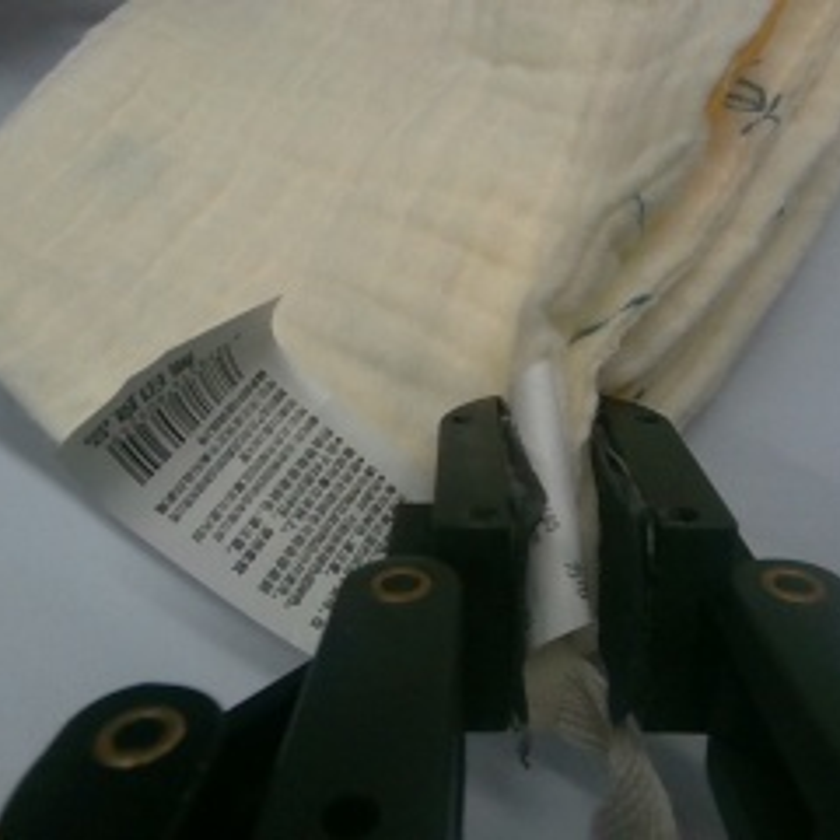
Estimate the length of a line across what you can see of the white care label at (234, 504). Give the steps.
True size ≈ 3.6 cm
Edges: (166, 557), (330, 431)
Size in the image = √((330 - 166)² + (557 - 431)²) = 207 px
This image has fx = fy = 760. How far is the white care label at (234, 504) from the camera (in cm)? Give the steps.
Depth = focal length · true size / size in the image = 760 · 3.6 / 207 = 13.2 cm
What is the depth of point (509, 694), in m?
0.080
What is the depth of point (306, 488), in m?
0.135
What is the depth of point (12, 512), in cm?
15.4
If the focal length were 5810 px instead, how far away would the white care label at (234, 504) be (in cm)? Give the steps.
Depth = focal length · true size / size in the image = 5810 · 3.6 / 207 = 101.0 cm
